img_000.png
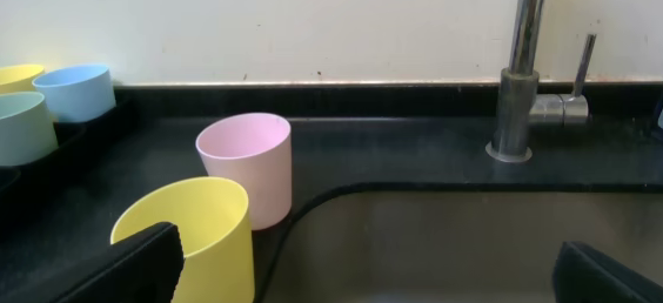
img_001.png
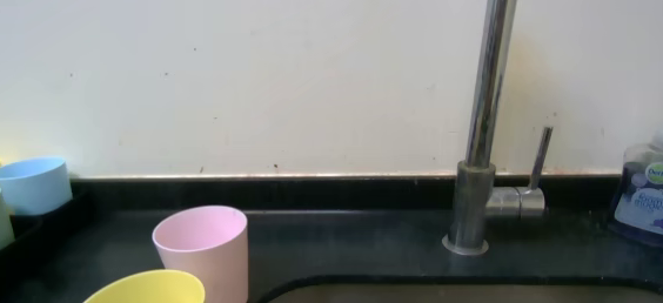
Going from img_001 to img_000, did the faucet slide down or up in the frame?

up

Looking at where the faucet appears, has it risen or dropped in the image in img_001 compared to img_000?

dropped

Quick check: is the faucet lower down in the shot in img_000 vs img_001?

no

